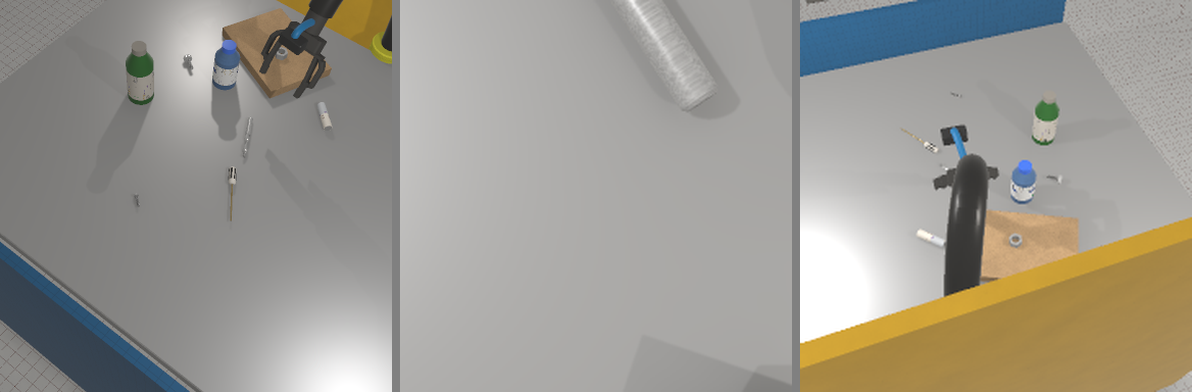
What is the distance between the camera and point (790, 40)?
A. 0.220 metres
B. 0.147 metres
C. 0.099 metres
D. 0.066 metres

A

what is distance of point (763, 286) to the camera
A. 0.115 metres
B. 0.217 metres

B

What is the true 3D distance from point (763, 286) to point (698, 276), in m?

0.017 metres

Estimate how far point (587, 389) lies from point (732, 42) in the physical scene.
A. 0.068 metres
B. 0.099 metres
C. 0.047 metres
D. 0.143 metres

B

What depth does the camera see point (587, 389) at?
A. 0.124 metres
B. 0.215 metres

B

